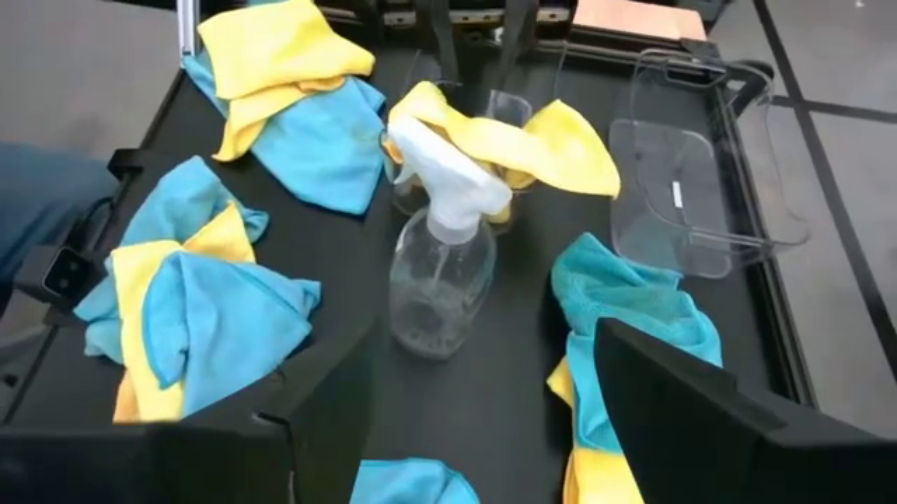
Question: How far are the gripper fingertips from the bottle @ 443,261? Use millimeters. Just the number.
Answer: 195

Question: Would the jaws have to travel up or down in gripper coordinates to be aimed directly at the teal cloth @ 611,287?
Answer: down

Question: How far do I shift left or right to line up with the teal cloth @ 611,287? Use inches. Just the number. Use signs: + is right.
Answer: 6.1

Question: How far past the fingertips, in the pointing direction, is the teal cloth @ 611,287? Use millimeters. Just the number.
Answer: 332

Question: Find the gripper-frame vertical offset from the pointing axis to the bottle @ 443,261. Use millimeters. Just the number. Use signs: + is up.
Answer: -55

